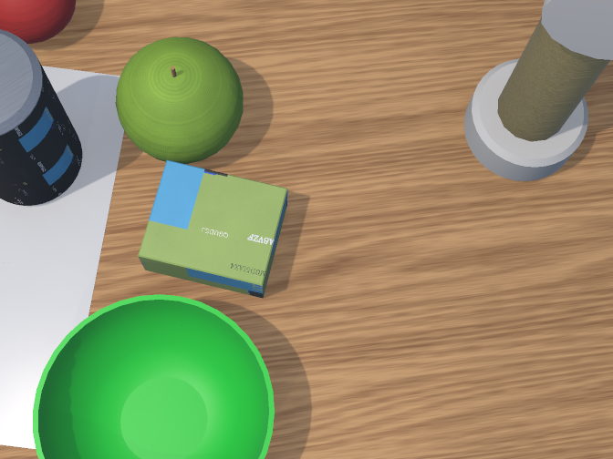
does the camera sit more than 100 cm from the box at x=213, y=229
Return a boolean.
false
How much distance separates the camera from the can at x=1, y=115 (cm)? Digits only.
52
How far into the scene is the surface at x=71, y=272, counting from the camera (cm)? Digits only.
62
how far apart the can at x=1, y=115 and the surface at x=169, y=77
(in cm) Digits only.
11
Need depth of the surface at x=118, y=326 from the camera. (in cm) Digits only.
58
Compared with the surface at x=83, y=308, is the surface at x=2, y=79 farther from the camera? Return a boolean.
false
Estimate how far from the lens the surface at x=169, y=77 is. (in cm) Digits only.
58
